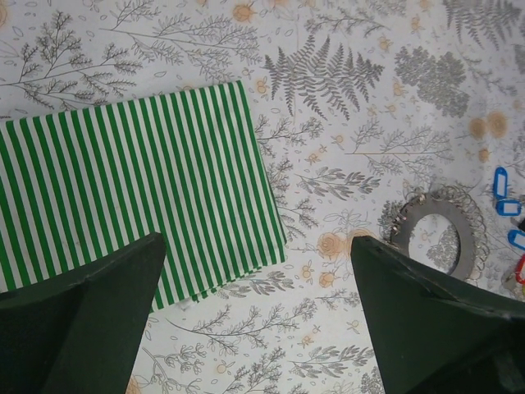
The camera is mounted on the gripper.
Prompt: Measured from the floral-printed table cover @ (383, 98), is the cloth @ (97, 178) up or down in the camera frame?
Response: down

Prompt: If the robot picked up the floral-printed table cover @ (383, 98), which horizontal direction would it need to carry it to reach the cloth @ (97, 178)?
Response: left

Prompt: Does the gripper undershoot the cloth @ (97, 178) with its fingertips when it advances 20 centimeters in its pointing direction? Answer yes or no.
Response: no

